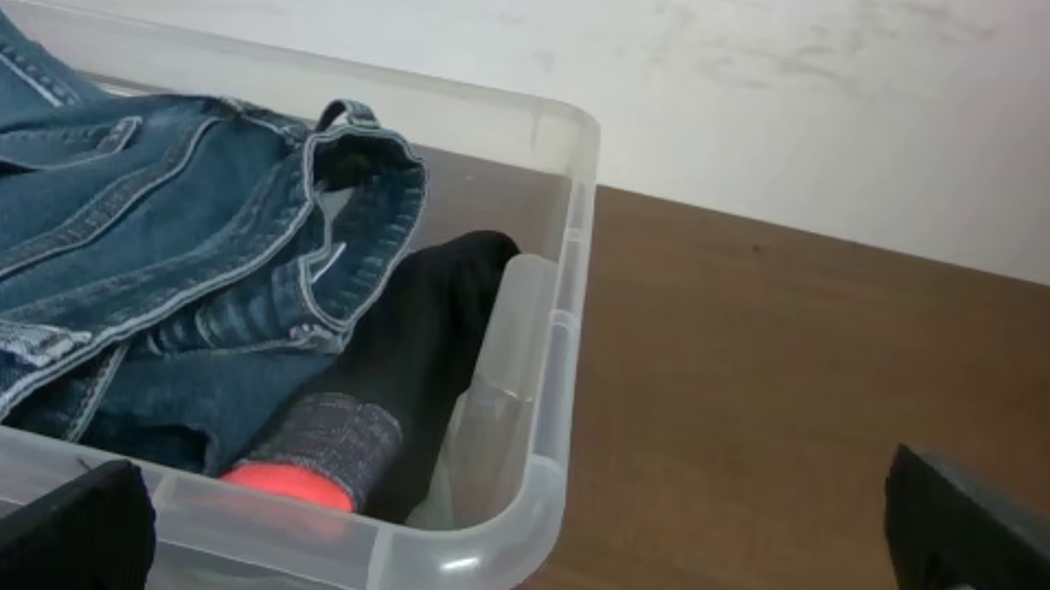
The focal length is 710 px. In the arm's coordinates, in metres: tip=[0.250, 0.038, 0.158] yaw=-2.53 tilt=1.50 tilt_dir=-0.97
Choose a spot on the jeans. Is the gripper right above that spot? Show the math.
Jeans: pixel (60, 253)
Spot straight below the gripper: below the picture
Offset right in the picture ≈ -0.139 m
Offset up in the picture ≈ 0.141 m
Picture right, in the arm's axes = (cos(yaw), sin(yaw)) = (cos(-2.53), sin(-2.53)) = (-0.819, -0.574)
Picture up, in the arm's axes = (-sin(yaw), cos(yaw)) = (0.574, -0.819)
Move = offset right × picture right + offset up × picture up = -0.139 × (-0.819, -0.574) + 0.141 × (0.574, -0.819) = (0.195, -0.036) m
Goal = tip + move = (0.250, 0.038) + (0.195, -0.036) = (0.445, 0.002) m
Length of the move = √(0.195² + (-0.036)²) = 0.198 m
Lined up (within 0.02 m)? 0.198 ≥ 0.02, so no
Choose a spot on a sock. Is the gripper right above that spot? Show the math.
Sock: pixel (375, 398)
Spot straight below the gripper: below the picture
Offset right in the picture ≈ -0.025 m
Offset up in the picture ≈ 0.109 m
Picture right, in the arm's axes = (cos(yaw), sin(yaw)) = (cos(-2.53), sin(-2.53)) = (-0.819, -0.574)
Picture up, in the arm's axes = (-sin(yaw), cos(yaw)) = (0.574, -0.819)
Move = offset right × picture right + offset up × picture up = -0.025 × (-0.819, -0.574) + 0.109 × (0.574, -0.819) = (0.083, -0.075) m
Goal = tip + move = (0.250, 0.038) + (0.083, -0.075) = (0.333, -0.037) m
Length of the move = √(0.083² + (-0.075)²) = 0.112 m
Lined up (within 0.02 m)? 0.112 ≥ 0.02, so no
